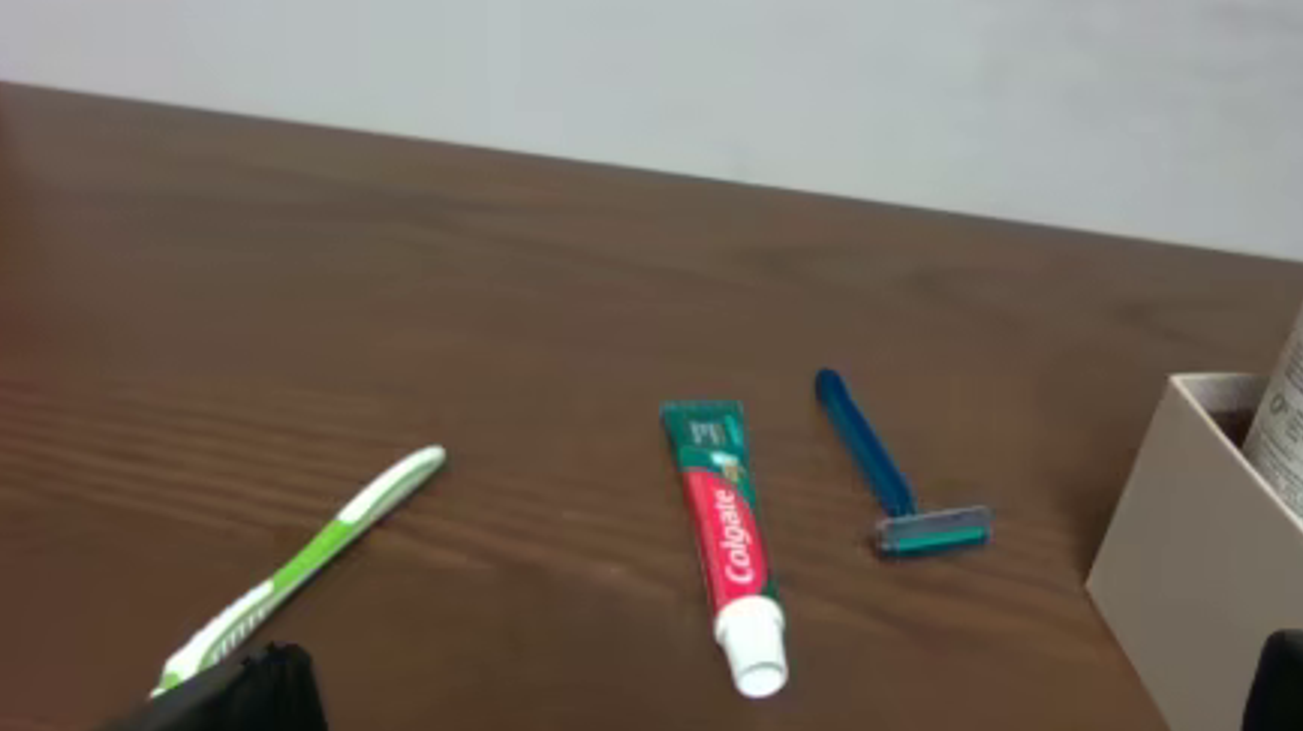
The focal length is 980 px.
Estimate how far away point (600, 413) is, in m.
0.407
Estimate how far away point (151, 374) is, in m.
0.399
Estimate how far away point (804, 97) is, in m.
0.589
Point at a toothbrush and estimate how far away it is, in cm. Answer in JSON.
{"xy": [230, 627], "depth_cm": 28.9}
